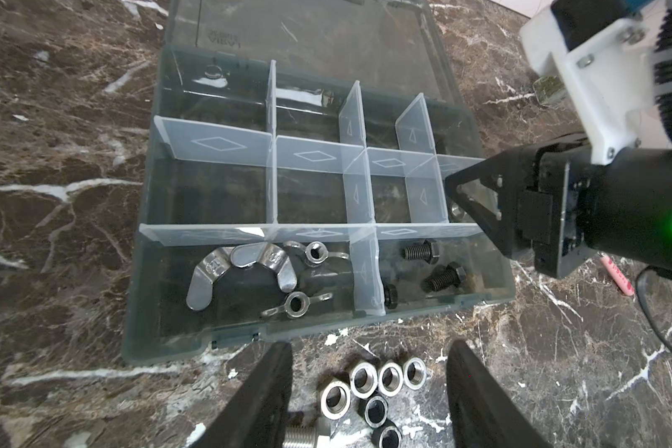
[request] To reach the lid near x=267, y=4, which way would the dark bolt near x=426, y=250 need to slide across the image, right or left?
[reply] Left
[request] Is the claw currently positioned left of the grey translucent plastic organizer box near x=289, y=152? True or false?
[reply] False
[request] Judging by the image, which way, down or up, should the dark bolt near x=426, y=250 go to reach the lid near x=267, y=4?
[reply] Up
